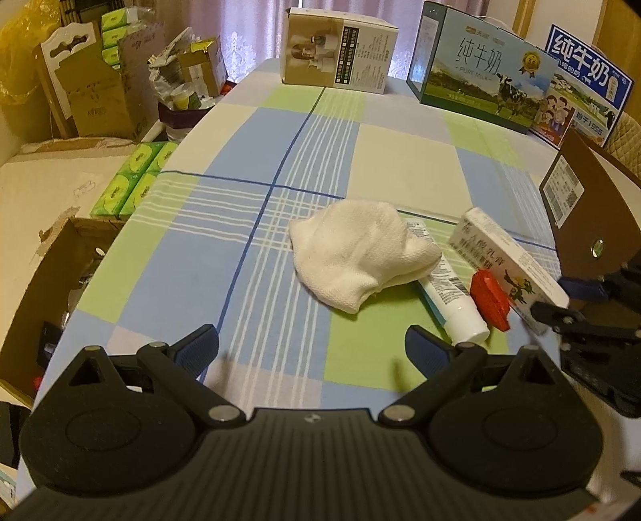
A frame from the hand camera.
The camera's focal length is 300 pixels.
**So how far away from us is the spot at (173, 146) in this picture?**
62.0cm, roughly.

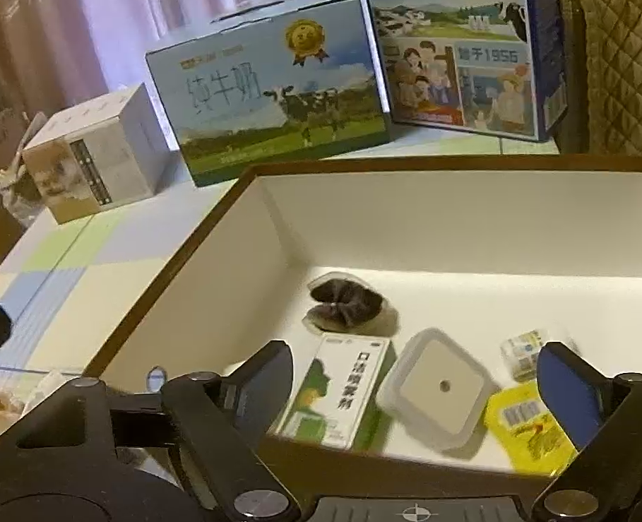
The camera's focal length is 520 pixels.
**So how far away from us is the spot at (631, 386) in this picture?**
8.2cm, roughly.

